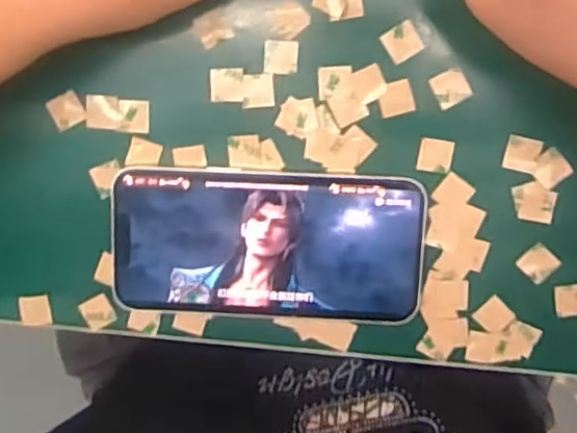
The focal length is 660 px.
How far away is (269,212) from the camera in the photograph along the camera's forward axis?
1.017 feet

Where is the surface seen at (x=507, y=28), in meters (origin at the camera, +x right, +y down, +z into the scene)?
(0.075, -0.064, 0.222)

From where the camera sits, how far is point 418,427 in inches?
12.44

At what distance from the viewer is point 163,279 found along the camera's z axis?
1.051 feet

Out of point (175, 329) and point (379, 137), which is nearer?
point (379, 137)

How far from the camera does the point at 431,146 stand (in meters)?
0.306

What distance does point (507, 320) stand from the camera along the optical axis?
1.071 ft

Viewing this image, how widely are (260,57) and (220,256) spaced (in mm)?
95

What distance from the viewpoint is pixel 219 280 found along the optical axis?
0.320 meters

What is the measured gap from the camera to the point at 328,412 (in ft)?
1.093

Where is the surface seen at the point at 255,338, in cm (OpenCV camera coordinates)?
(-1.7, 6.0, 33.6)

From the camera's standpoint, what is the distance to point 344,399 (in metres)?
0.335

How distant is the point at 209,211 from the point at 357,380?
0.371 ft

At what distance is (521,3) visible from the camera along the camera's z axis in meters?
0.213

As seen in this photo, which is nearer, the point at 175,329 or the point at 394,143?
the point at 394,143

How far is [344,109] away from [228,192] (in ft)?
0.217

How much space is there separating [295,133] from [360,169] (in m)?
0.034

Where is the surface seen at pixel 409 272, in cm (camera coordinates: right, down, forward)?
(5.7, 2.6, 31.6)

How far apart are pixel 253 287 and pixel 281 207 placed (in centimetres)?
4.2

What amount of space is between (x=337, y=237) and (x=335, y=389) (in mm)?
81
